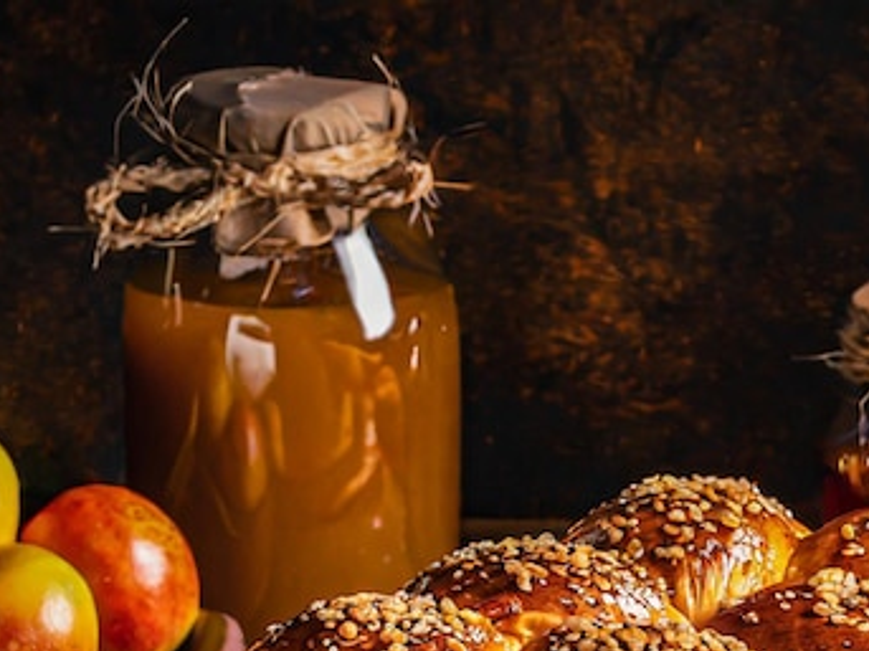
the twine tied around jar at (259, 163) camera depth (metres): 1.38
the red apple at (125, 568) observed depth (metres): 1.35
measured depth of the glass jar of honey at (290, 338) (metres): 1.40
